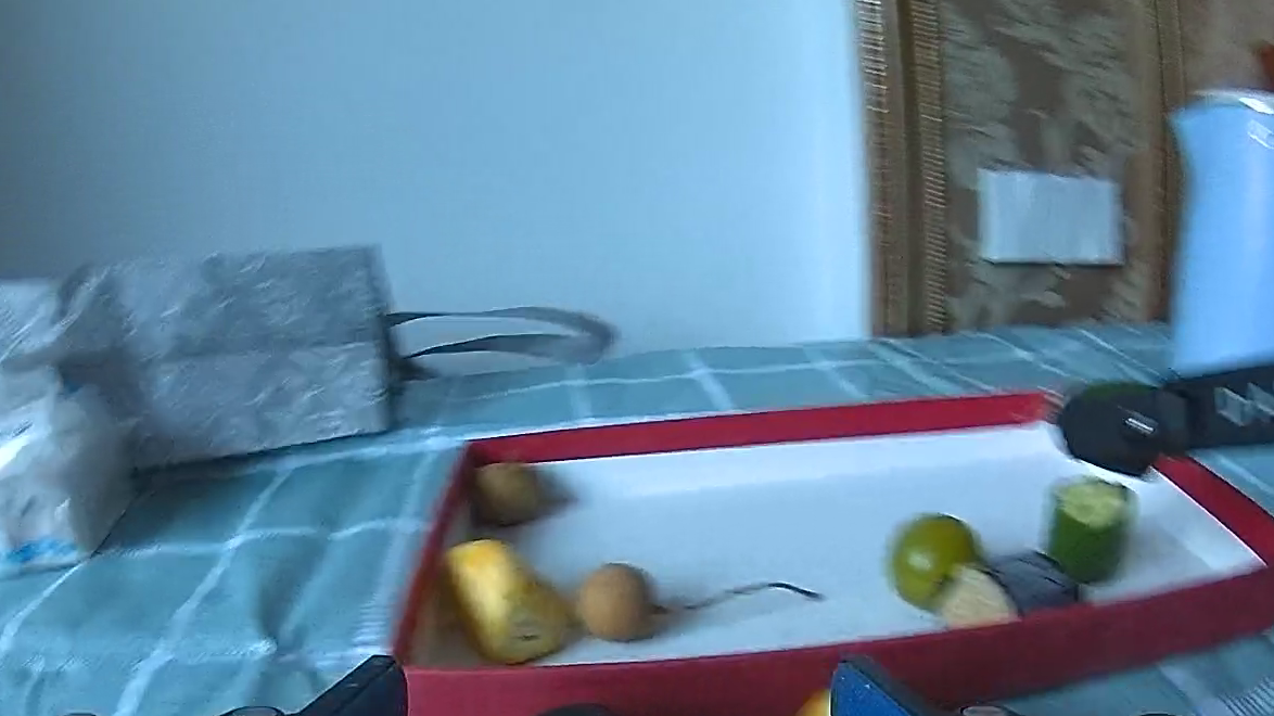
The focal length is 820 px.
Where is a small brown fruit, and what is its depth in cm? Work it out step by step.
Pixel: (614, 601)
Endpoints: (576, 602), (654, 602)
Apparent span = 654 − 576 = 78 px
Actual span ≈ 2.5 cm
Depth = focal length × actual span / apparent span = 820 × 2.5 / 78 = 26.3 cm
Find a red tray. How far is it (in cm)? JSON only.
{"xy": [806, 493], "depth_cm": 36.8}
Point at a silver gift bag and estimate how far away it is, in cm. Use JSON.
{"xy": [216, 356], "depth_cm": 45.3}
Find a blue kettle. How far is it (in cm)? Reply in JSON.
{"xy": [1259, 278], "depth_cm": 45.0}
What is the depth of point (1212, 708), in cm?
19.9
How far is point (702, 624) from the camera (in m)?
0.277
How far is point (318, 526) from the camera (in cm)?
37.5
